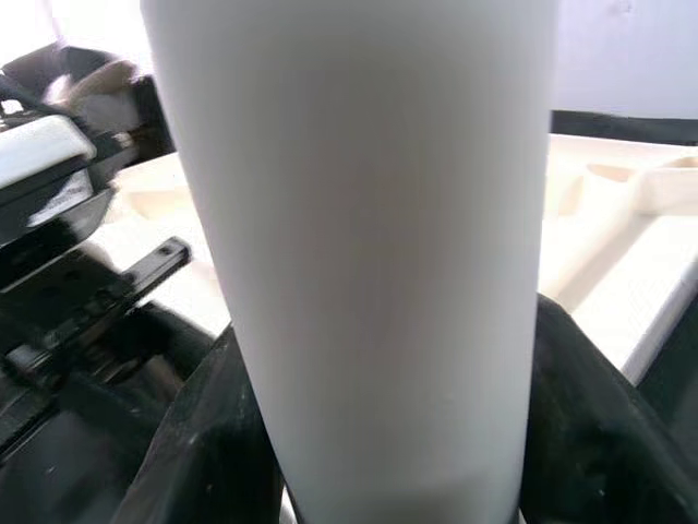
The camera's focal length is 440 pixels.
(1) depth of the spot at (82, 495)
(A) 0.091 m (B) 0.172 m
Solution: B
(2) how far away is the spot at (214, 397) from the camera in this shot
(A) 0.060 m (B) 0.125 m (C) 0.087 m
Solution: A
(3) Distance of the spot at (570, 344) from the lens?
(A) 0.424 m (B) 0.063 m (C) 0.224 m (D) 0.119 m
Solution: B
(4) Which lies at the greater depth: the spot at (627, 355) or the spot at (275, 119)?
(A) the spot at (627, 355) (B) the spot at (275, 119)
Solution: A
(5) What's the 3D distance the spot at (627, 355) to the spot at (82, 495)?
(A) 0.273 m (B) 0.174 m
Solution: A
